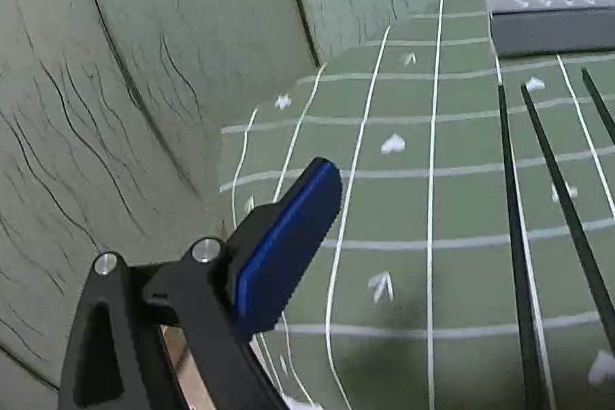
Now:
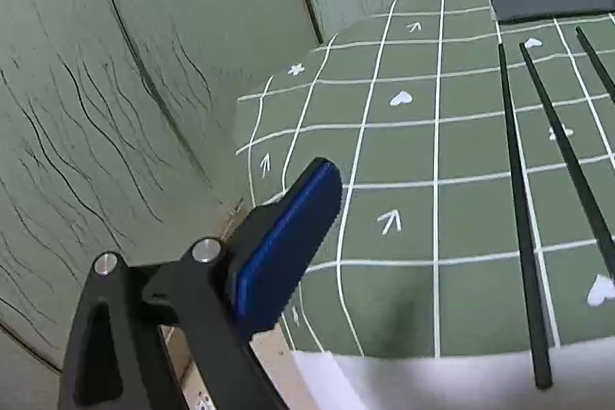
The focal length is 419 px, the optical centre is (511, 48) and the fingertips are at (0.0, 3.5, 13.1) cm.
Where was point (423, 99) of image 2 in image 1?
[417, 145]
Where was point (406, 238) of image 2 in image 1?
[398, 306]
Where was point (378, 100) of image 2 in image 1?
[369, 144]
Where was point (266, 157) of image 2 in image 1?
[250, 200]
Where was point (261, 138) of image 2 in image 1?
[245, 178]
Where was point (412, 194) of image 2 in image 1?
[405, 256]
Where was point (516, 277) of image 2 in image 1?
[514, 351]
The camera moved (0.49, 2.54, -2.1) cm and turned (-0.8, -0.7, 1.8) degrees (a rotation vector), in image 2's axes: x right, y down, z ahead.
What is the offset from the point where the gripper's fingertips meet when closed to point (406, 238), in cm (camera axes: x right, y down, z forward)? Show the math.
Match in image 1: (398, 306)
Lens distortion: too large to triangulate
Depth ≈ 18.5 cm
Right of the camera ≈ -5.1 cm
Down from the camera ≈ 9.3 cm
From the fingertips = (right, down, depth) − fingertips = (-5.1, 9.3, 18.5) − (0.0, 3.5, 13.1) = (-5.1, 5.8, 5.4) cm
Between the fingers? no
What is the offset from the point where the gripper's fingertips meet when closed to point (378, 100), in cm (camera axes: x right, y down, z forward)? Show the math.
Match in image 1: (369, 144)
Lens distortion: too large to triangulate
Depth ≈ 27.7 cm
Right of the camera ≈ -9.1 cm
Down from the camera ≈ 3.6 cm
From the fingertips = (right, down, depth) − fingertips = (-9.1, 3.6, 27.7) − (0.0, 3.5, 13.1) = (-9.1, 0.1, 14.6) cm
Between the fingers? no
